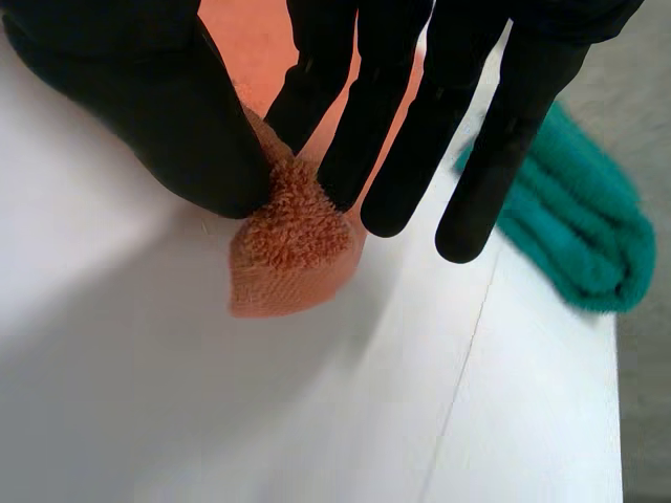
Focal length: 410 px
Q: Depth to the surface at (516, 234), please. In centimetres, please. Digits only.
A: 30.9
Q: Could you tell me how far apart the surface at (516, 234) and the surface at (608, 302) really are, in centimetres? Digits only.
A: 9.0
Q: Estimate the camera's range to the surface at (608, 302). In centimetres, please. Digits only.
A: 31.4
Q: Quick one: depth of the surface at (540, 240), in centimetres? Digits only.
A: 31.2
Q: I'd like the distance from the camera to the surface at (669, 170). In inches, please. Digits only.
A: 23.6
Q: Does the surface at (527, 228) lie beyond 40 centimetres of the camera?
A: No.
